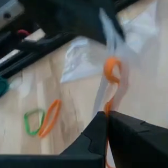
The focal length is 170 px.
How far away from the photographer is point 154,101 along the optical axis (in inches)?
10.29

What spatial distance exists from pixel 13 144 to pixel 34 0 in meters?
0.300

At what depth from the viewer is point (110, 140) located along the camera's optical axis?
0.276ft

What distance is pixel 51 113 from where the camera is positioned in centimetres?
34.6

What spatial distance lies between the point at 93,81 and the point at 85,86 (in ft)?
0.061

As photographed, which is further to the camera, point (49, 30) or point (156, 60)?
point (156, 60)

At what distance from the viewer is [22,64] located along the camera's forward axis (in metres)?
0.500

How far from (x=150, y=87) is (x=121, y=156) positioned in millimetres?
236

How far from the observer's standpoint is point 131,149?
0.200ft

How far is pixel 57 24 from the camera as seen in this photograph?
14.4 cm

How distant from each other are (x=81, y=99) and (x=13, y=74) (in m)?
0.274

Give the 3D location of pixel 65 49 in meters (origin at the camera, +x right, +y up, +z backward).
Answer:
(-0.048, 0.092, -0.469)

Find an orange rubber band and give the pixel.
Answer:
(111, 71)

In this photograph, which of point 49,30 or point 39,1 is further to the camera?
point 49,30

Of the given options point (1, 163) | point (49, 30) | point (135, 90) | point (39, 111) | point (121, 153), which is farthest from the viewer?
point (39, 111)

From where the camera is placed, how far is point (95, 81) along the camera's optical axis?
1.131 feet

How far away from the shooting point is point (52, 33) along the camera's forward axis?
0.492ft

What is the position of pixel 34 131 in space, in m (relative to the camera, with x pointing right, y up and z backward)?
(-0.097, -0.092, -0.339)
